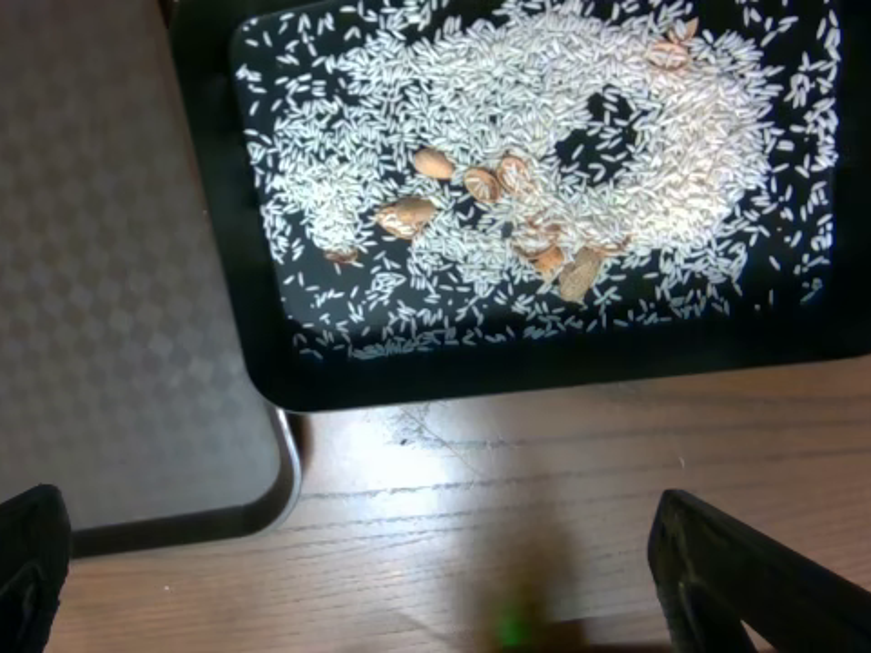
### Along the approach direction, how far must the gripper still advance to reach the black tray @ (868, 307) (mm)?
157

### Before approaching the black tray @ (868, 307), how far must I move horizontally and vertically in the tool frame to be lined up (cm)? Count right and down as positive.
+21.8, +2.5

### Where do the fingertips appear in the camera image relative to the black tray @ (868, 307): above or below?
below

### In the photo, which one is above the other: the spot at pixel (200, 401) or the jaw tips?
the spot at pixel (200, 401)

